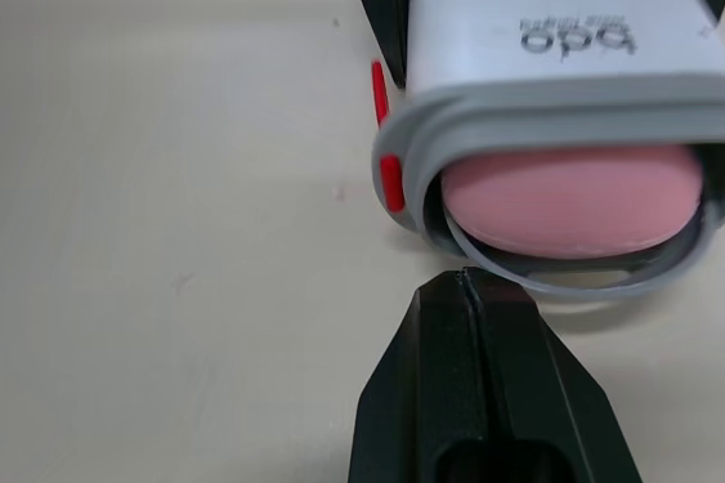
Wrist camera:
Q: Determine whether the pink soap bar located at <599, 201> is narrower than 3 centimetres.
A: Yes.
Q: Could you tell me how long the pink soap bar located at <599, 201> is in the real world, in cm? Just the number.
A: 4.6
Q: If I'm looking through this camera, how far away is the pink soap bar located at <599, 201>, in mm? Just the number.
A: 88
